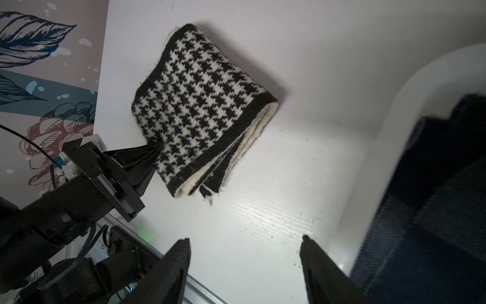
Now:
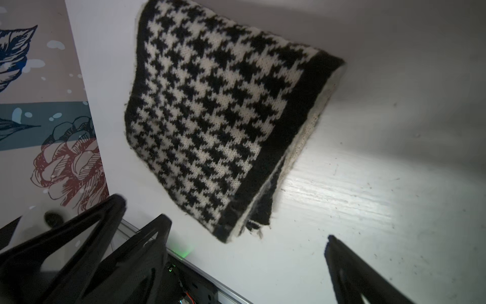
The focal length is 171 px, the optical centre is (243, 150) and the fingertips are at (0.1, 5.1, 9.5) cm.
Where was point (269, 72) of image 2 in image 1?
[238, 94]
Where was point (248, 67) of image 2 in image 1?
[227, 87]
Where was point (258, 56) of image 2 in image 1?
[234, 83]
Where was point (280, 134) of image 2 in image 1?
[235, 128]
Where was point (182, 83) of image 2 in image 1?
[187, 83]
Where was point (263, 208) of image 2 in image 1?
[215, 177]
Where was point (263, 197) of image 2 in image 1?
[217, 169]
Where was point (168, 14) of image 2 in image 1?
[191, 41]
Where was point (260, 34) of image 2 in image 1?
[239, 72]
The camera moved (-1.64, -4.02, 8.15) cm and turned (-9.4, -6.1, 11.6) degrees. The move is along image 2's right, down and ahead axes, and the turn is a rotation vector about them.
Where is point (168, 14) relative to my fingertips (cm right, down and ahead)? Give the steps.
Same point in image 1: (191, 41)
Lens distortion: small, but non-square pixels can throw off triangulation
Estimated depth ≈ 15.4 cm
Right of the camera ≈ -6.8 cm
Down from the camera ≈ -11.5 cm
Offset = (right, down, depth) - fingertips = (-6.8, -11.5, 15.4) - (0.1, 5.1, 9.5) = (-6.9, -16.6, 5.9) cm
Between the fingers? no
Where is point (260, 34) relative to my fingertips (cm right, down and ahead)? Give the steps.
Same point in image 1: (239, 72)
Lens distortion: small, but non-square pixels can throw off triangulation
Estimated depth ≈ 12.1 cm
Right of the camera ≈ 1.2 cm
Down from the camera ≈ -7.7 cm
Offset = (right, down, depth) - fingertips = (1.2, -7.7, 12.1) - (0.1, 5.1, 9.5) = (1.1, -12.8, 2.6) cm
Between the fingers? no
